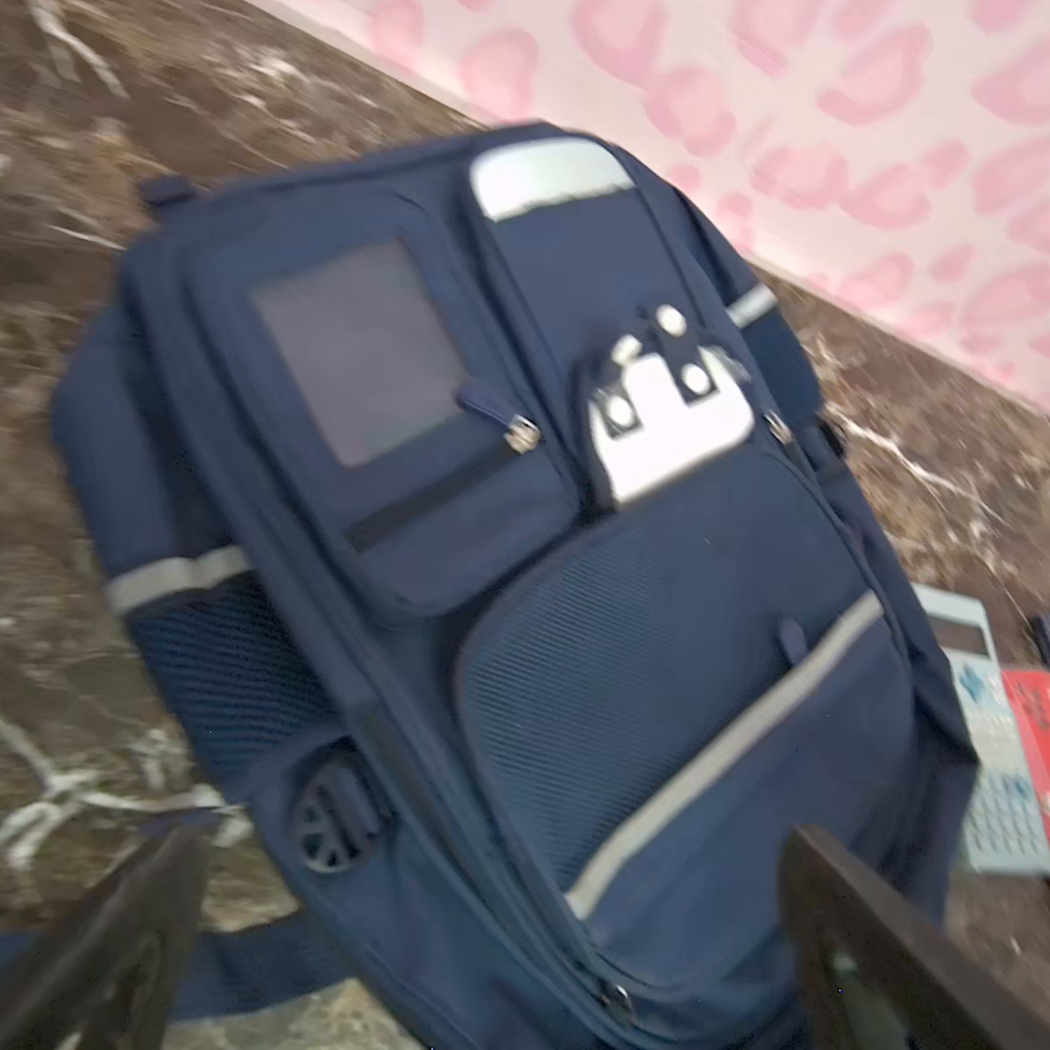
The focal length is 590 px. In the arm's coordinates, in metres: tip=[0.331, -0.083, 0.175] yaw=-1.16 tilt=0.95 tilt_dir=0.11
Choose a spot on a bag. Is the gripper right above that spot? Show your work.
Bag: at (509, 591)
Going straight down, the gripper lands at: (332, 834)
Gap right in the picture ≈ 0.056 m
Gap up in the picture ≈ 0.079 m
Picture right, in the arm's axes = (cos(yaw), sin(yaw)) = (cos(-1.16), sin(-1.16)) = (0.399, -0.917)
Picture up, in the arm's axes = (-sin(yaw), cos(yaw)) = (0.917, 0.399)
Move = gap right × picture right + gap up × picture up = 0.056 × (0.399, -0.917) + 0.079 × (0.917, 0.399) = (0.095, -0.020) m
Goal = tip + move = (0.331, -0.083) + (0.095, -0.020) = (0.426, -0.103) m
Length of the move = √(0.095² + (-0.020)²) = 0.097 m
Lined up (within 0.02 m)? 0.097 ≥ 0.02, so no
